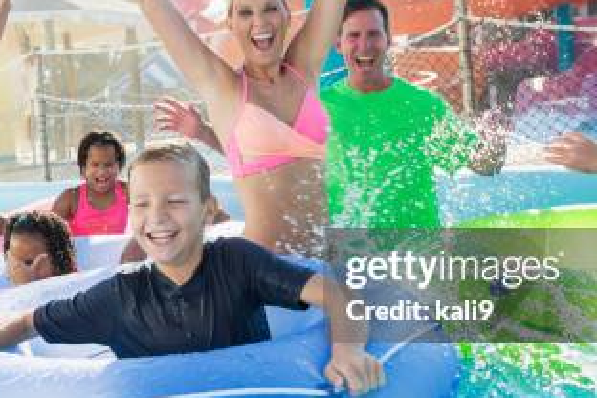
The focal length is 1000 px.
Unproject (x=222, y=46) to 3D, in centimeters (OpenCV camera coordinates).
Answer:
(-76, -152, 998)

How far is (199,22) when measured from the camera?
11492mm

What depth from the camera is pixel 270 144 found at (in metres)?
2.47

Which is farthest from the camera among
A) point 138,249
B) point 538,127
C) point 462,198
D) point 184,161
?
point 538,127

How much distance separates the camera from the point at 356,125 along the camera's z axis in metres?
2.97

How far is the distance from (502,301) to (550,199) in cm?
310

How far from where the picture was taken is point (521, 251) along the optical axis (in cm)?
321

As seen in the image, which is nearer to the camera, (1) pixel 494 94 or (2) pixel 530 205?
(2) pixel 530 205

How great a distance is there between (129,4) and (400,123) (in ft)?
49.0

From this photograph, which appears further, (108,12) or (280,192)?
(108,12)

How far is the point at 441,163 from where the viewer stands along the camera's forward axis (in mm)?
3147

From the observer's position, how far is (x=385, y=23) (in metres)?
3.05

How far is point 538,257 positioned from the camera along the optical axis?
319cm

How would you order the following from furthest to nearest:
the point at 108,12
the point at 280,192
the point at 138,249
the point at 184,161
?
the point at 108,12 → the point at 138,249 → the point at 280,192 → the point at 184,161

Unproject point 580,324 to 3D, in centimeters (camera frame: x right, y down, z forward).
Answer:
(78, 34, 287)

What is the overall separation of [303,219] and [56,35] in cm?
1359

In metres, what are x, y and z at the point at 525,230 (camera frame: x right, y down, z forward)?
(0.73, 0.10, 3.33)

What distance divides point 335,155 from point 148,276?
90 cm

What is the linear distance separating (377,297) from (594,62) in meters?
8.81

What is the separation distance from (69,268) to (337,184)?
1.00 meters

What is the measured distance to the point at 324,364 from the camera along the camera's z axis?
2.12m

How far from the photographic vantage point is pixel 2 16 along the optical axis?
3.15 meters

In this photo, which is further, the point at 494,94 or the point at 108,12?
the point at 108,12
